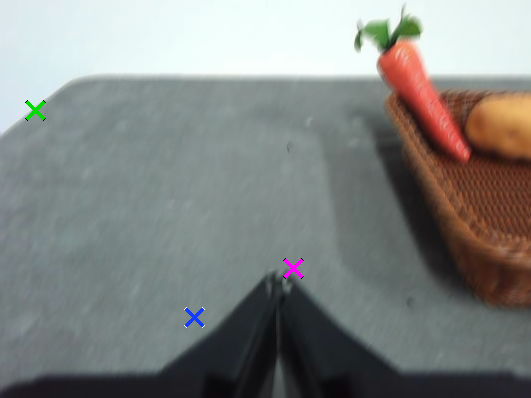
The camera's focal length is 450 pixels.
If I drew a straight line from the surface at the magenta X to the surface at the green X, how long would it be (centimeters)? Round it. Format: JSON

{"value_cm": 47}

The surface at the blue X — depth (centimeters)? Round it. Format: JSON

{"value_cm": 29}

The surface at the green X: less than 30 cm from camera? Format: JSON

{"value": false}

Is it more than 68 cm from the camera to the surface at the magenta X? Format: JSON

{"value": false}

